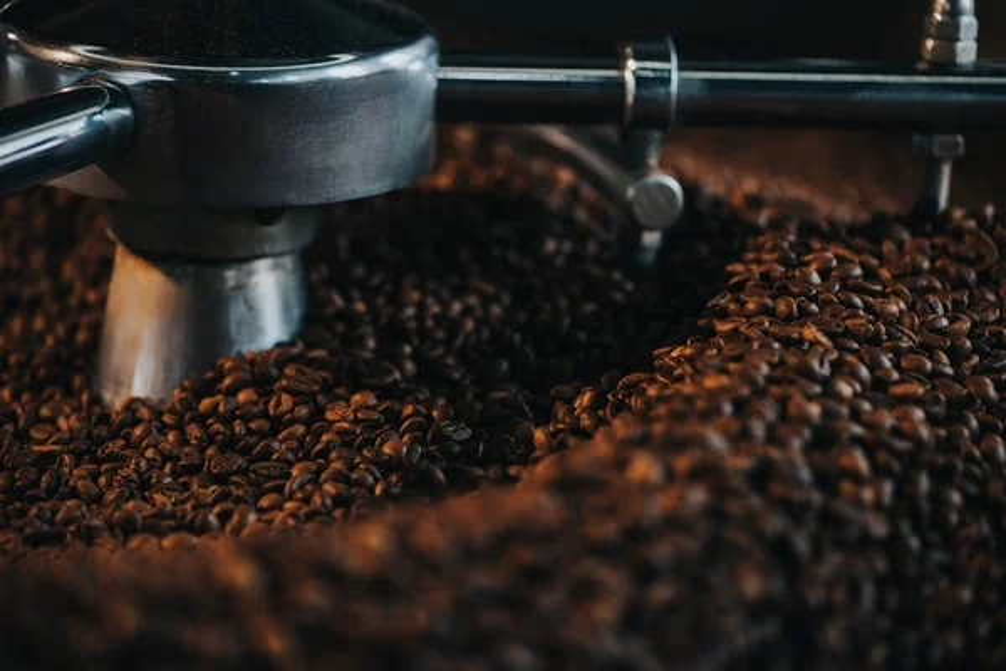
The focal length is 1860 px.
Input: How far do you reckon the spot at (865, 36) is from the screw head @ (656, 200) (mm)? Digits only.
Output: 230
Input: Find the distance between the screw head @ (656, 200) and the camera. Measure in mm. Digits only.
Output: 849
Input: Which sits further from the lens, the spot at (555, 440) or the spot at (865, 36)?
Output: spot at (865, 36)
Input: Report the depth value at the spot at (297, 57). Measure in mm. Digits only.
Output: 739
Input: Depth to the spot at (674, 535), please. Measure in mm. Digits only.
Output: 592
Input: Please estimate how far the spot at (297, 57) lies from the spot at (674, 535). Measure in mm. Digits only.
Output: 265
